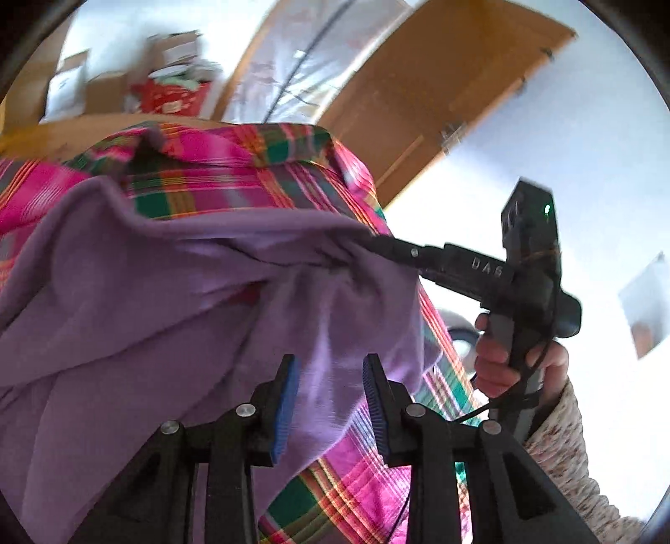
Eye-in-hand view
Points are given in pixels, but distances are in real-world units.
1. How far apart, point to point, are point x=491, y=225 and point x=493, y=205? Write numbers in words.
one hundred seven millimetres
2. Where along the depth axis is point x=491, y=225, counting from the camera? Write numbers in words.
one thousand ninety-six millimetres
3. depth of point x=421, y=106
Write numbers in words.
nine hundred sixty-seven millimetres
4. Between point x=359, y=452 and point x=444, y=407, which is nearer the lens?
point x=359, y=452
5. Can you tell how far point x=493, y=205 is from the camera? Write numbers in words.
one thousand fifty-six millimetres
6. Which sits further from the lens, point x=231, y=391 or point x=378, y=343?
point x=378, y=343
